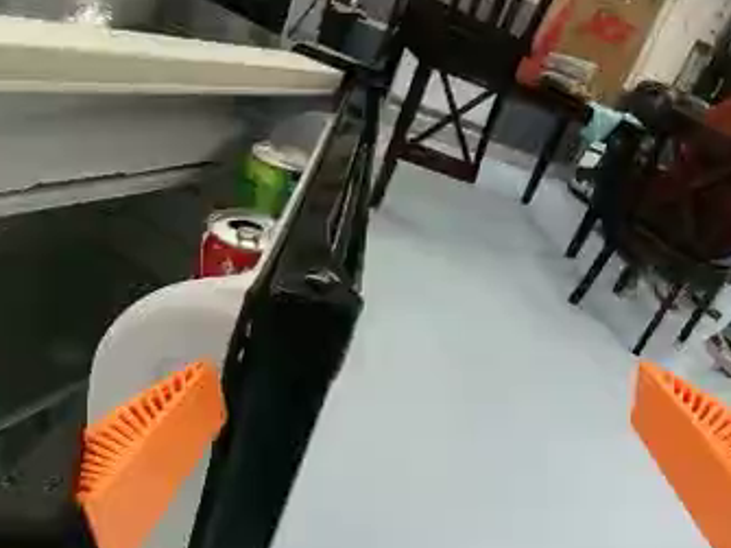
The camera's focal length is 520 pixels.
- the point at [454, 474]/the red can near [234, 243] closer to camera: the red can near [234, 243]
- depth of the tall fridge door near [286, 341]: 0.20 metres
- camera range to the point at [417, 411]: 1.34 metres
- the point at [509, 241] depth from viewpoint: 2.61 metres
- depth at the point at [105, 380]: 0.27 metres
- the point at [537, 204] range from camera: 3.40 metres
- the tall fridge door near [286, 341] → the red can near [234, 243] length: 0.17 metres
